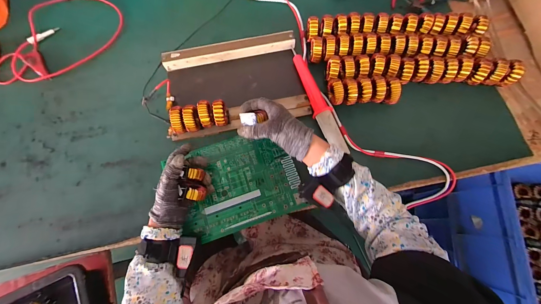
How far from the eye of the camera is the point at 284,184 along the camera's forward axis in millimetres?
464

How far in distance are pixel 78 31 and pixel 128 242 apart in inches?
21.29

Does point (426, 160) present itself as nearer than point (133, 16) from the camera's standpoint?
Yes

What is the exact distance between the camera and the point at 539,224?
646 mm

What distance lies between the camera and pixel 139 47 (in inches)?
21.98

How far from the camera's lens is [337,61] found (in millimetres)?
483

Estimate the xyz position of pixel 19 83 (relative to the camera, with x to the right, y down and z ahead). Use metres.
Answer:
(-0.565, -0.154, 0.529)

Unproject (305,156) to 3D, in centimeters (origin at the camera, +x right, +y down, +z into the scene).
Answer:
(5.7, 0.8, 38.5)

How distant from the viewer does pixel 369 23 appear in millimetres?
512

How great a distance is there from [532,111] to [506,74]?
100 mm

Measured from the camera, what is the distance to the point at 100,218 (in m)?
0.45

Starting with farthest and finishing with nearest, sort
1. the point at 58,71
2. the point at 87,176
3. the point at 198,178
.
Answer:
the point at 58,71 → the point at 87,176 → the point at 198,178

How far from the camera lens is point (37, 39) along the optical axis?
555 millimetres

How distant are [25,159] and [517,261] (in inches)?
40.51

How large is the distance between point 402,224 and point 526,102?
429 millimetres

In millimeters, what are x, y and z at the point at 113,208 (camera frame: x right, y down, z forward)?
(-305, 109, 458)

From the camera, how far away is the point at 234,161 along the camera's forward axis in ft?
1.58

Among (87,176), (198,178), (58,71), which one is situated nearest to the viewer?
(198,178)

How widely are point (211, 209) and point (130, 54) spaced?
0.42 metres

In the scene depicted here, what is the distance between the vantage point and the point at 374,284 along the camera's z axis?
10.15 inches

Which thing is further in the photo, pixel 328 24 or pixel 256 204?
pixel 328 24

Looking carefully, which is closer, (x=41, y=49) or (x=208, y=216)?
(x=208, y=216)

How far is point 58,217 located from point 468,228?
3.122 ft
